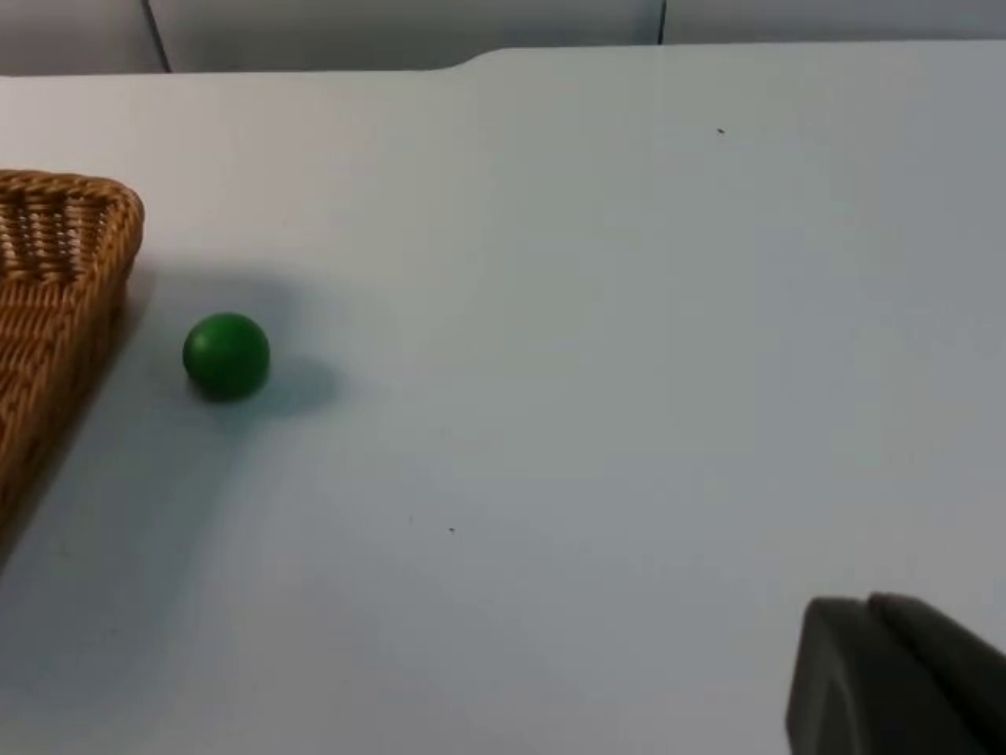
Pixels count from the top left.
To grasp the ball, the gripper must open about 1.6 in.
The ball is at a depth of 18.9 in.
